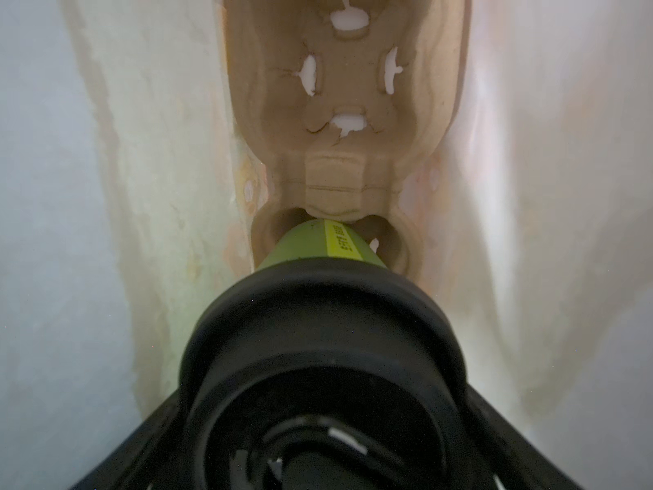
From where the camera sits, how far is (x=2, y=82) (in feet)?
0.57

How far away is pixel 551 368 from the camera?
258 mm

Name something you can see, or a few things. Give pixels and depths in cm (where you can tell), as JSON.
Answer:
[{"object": "black lid", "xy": [323, 335]}, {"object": "pulp cup carrier", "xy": [345, 85], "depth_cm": 15.2}, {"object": "takeout coffee", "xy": [314, 250]}]

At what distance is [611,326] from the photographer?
234mm

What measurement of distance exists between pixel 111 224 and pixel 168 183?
0.207 ft

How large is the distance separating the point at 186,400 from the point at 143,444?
1.2 centimetres

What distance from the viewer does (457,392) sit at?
7.7 centimetres

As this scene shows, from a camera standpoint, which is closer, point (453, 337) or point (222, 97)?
point (453, 337)

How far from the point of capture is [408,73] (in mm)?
127

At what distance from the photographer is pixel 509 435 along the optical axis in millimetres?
67

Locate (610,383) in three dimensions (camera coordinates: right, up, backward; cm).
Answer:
(26.0, -11.8, -26.1)

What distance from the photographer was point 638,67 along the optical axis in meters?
0.16

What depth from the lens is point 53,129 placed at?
0.19 meters

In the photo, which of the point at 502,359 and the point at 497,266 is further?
the point at 502,359

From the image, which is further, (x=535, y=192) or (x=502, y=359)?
(x=502, y=359)

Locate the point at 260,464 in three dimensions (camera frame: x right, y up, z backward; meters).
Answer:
(-0.015, -0.047, -0.065)

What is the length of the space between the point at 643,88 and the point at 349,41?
175 millimetres

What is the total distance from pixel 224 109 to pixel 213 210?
0.07 meters
